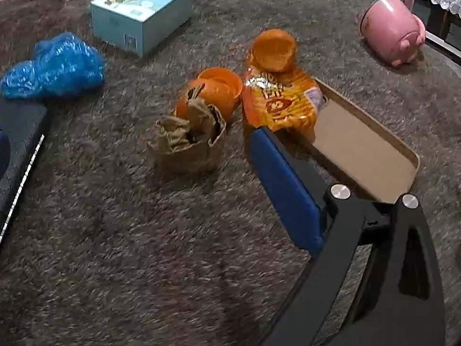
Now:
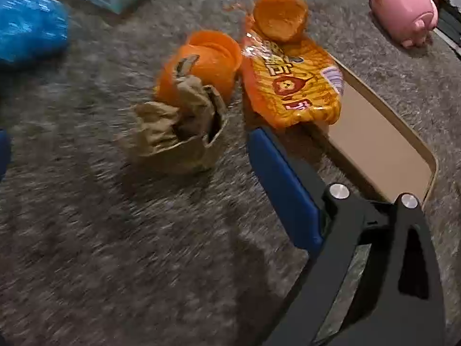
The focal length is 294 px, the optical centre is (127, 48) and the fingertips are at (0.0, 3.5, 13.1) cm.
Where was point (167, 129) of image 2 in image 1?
[182, 136]
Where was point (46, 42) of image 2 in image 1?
[89, 80]
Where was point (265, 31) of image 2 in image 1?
[262, 65]
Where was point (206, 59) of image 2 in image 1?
[211, 88]
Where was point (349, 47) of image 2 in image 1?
[339, 72]
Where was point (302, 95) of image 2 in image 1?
[288, 111]
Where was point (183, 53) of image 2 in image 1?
[194, 84]
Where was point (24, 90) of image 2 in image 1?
[71, 116]
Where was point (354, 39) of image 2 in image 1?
[344, 65]
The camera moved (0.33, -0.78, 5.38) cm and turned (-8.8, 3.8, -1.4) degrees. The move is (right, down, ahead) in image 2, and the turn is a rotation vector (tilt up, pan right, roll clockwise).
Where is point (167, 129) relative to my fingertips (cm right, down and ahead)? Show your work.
Match in image 1: (182, 136)
Lens distortion: small
With the camera's turn undone = (182, 136) rotated by (8.8, -3.8, 1.4) degrees = (159, 89)
Parallax in y = 89 - 129 = -40 px
Pixels from centre = 89 - 48 = 41 px
Depth = (focal length * move down - pixels from centre * move ahead) / parallax = (294 * (-0.78) - 41 * 5.38) / (-40) = (-229.32 - 220.58) / (-40) = -449.9 / (-40) = 11.2 cm
Right of the camera = (x - centre x) * depth / focal length = (167 - 127) * 11.2 / 294 = 1.5 cm
Down from the camera = (y - centre y) * depth / focal length = (129 - 48) * 11.2 / 294 = 3.1 cm
Offset = (right, down, depth) - fingertips = (1.5, 3.1, 11.2) - (0.0, 3.5, 13.1) = (1.5, -0.4, -1.9) cm
Between the fingers? yes
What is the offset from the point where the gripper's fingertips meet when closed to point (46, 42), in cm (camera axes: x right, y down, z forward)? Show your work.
Match in image 1: (89, 80)
Lens distortion: too large to triangulate
Depth ≈ 18.4 cm
Right of the camera ≈ -5.2 cm
Down from the camera ≈ -0.3 cm
Offset = (right, down, depth) - fingertips = (-5.2, -0.3, 18.4) - (0.0, 3.5, 13.1) = (-5.2, -3.8, 5.3) cm
Between the fingers? no
